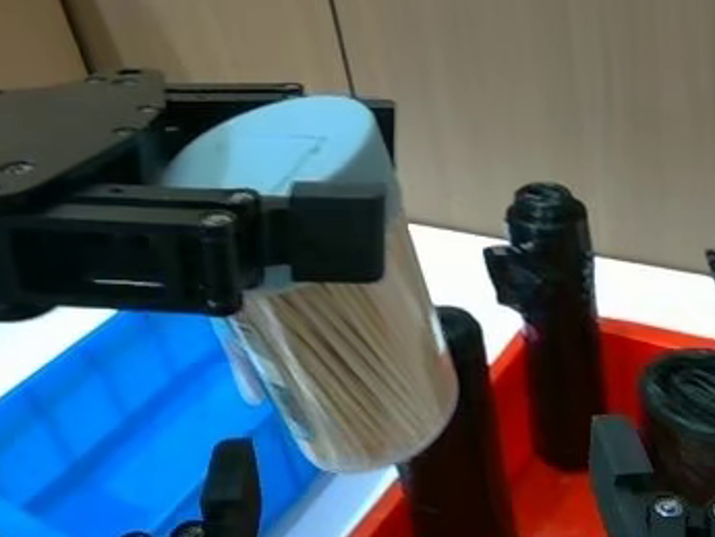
I want the one farther from the camera, the spot at x=575, y=457 or the held jar seen at x=338, y=309. Answer in a sentence.
Answer:
The spot at x=575, y=457 sits farther back.
Tell which is farther away: the spot at x=141, y=500 or the spot at x=307, y=162. Answer in a sentence.
Answer:
The spot at x=141, y=500, it's more distant.
Please tell me the depth of the spot at x=438, y=168 as seen from the camera. Tell me briefly.
Answer:
Estimated at 68.4 centimetres.
Distance from the held jar seen at x=338, y=309 to the spot at x=467, y=345? Tell me briefly.
Answer:
Just about 13.5 centimetres.
Where along the depth axis is the spot at x=463, y=17, counting from the camera? Tell me briefly.
Answer:
58.9 centimetres from the camera.
